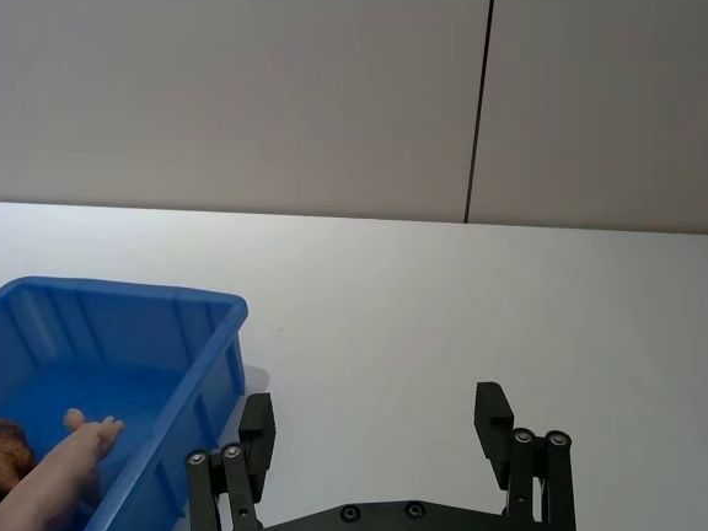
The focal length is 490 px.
the spot at 251,95 or the spot at 588,530 nearer to camera
Answer in a sentence.
=> In the depth comparison of the spot at 251,95 and the spot at 588,530, the closer one is the spot at 588,530.
Estimate depth: the spot at 237,117. [m] A rough figure will do. Answer in a sentence.
=> From the viewpoint of this photo, the spot at 237,117 is 0.55 m away.
How far is the spot at 102,267 to the spot at 425,277, in m? A rough figure will do. Answer in a sentence.
=> The 3D distance between the spot at 102,267 and the spot at 425,277 comes to 0.33 m.
Report the depth value at the spot at 309,14. [m] A rough figure will do. Answer in a sentence.
=> The spot at 309,14 has a depth from the camera of 0.49 m.
Looking at this photo, what's the depth of the spot at 102,267, in m? A rough figure will do. Answer in a sentence.
=> The distance between the lens and the spot at 102,267 is 0.50 m.
